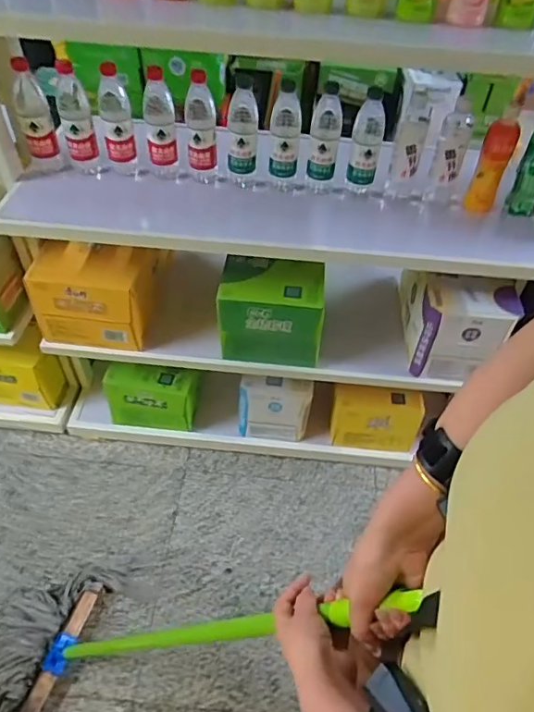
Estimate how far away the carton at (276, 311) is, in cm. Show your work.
Edges: (270, 259), (270, 364)
True size ≈ 25.2 cm
Size in pixels = 364 - 259 = 105 px
Focal length ≈ 520 px
Distance = focal length × true size / size in pixels = 520 × 25.2 / 105 = 124.8 cm
